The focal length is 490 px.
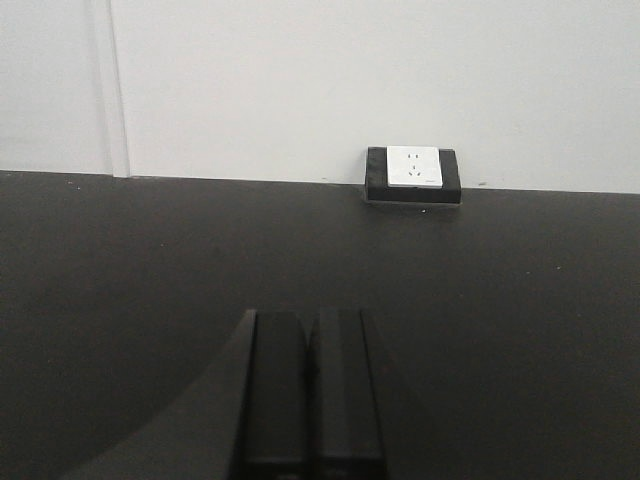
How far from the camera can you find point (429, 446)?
0.245 ft

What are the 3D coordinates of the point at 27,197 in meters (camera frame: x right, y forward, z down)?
(-0.426, 0.751, -0.033)

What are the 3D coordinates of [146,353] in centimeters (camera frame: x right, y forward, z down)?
(-13.3, 40.6, 11.0)

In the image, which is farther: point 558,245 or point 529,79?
point 529,79

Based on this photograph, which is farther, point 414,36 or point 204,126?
point 204,126

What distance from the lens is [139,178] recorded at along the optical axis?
855 mm

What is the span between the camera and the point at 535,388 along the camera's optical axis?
14.95 inches

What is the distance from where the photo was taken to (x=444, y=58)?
0.776 meters

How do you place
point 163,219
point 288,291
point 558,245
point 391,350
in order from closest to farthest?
point 391,350, point 288,291, point 558,245, point 163,219

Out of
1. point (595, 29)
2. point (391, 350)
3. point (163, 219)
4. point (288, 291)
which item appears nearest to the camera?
point (391, 350)

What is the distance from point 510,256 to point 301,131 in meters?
0.395

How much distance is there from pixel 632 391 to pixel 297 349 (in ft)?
1.272

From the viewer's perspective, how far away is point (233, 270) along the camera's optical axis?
54.6 centimetres

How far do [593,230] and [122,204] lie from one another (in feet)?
2.205

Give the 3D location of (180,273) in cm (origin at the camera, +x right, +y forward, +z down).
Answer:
(-14.0, 53.7, 5.9)

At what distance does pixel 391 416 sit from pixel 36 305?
1.559 ft

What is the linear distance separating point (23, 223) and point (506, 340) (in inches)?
23.75

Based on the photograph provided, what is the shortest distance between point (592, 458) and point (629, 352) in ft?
0.481

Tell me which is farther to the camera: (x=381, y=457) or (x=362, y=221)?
(x=362, y=221)

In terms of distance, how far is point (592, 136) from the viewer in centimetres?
80.9

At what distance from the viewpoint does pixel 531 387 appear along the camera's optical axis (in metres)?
0.381

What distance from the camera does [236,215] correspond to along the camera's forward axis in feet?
2.314

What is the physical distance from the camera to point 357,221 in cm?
69.2
